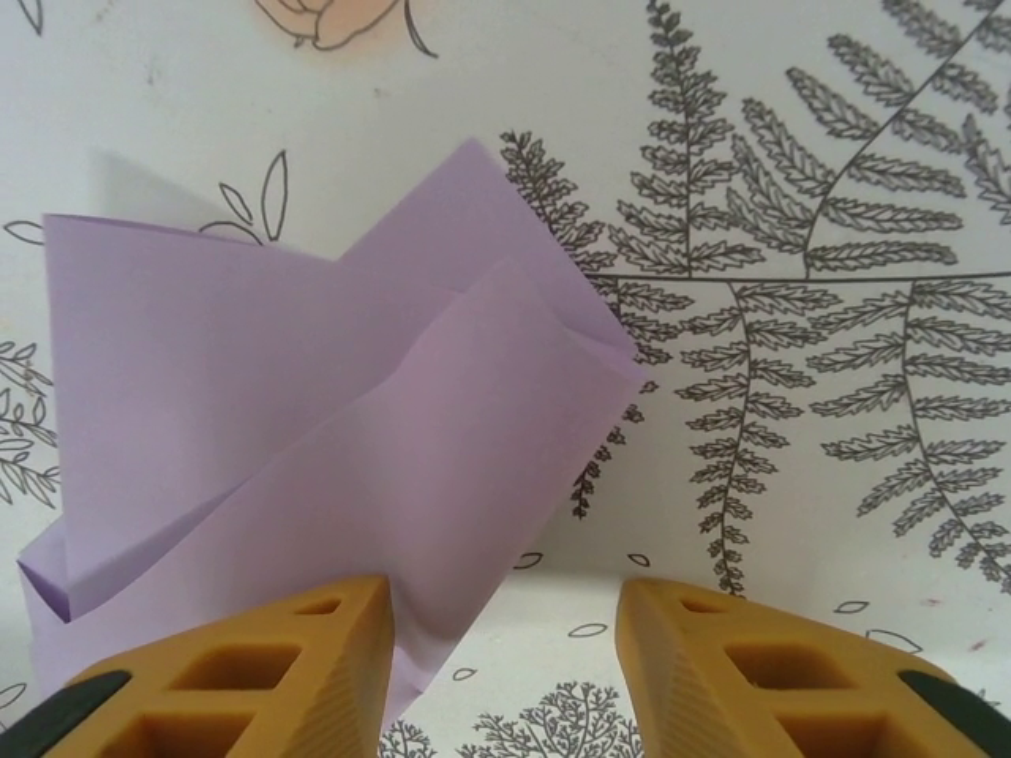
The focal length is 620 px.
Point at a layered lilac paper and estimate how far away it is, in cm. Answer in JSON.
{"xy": [289, 422], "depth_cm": 7.9}
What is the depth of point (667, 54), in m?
0.064
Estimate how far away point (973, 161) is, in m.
0.065
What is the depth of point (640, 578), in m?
0.088
